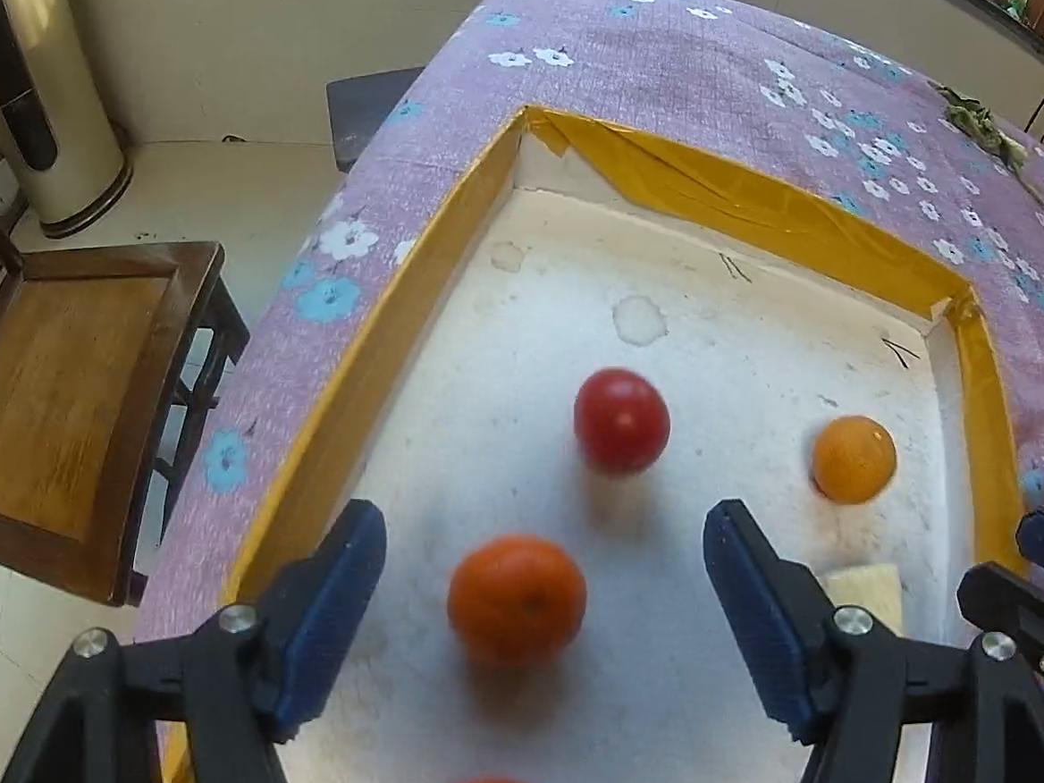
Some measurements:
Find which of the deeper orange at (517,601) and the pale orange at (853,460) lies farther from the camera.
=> the pale orange
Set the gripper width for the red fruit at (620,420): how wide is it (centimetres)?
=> approx. 2.9 cm
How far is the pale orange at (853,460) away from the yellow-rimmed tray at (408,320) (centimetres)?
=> approx. 15.1 cm
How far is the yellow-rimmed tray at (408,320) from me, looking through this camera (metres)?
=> approx. 0.166 m
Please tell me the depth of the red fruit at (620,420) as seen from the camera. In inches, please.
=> approx. 6.1 in
